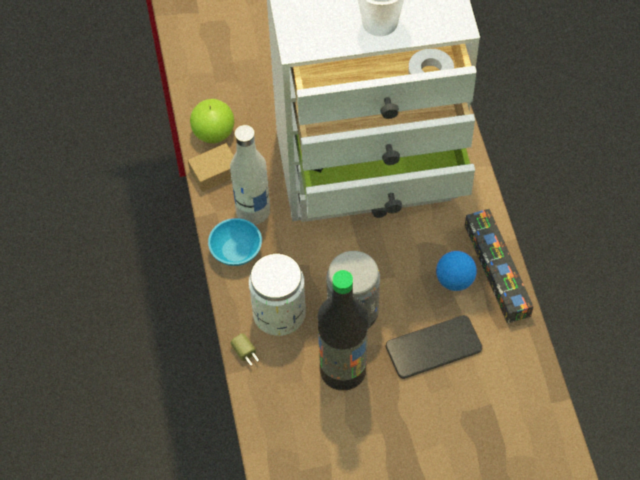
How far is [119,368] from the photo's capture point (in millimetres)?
3222

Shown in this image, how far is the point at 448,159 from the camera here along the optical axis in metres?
2.16

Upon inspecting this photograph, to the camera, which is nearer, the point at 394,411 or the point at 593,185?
the point at 394,411

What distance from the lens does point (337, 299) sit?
1942mm

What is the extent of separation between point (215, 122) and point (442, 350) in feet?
1.87

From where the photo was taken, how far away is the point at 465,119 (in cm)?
201.0

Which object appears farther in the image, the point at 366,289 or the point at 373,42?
the point at 366,289

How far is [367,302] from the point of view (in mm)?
2122

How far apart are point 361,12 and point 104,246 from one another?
5.303ft

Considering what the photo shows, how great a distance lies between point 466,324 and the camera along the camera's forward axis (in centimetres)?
220.3

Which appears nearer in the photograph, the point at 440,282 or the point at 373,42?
the point at 373,42

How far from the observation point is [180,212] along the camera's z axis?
344.6 cm

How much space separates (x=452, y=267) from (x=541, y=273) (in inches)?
46.88

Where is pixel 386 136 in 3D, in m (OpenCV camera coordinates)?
(0.100, -0.155, 2.009)

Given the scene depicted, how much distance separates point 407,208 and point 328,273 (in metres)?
0.27

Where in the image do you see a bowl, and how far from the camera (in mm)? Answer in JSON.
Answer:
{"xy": [235, 242], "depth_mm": 2296}

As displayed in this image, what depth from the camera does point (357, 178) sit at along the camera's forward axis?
2144mm

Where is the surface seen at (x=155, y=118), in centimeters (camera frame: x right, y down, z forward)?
(-44.2, -32.7, 360.0)
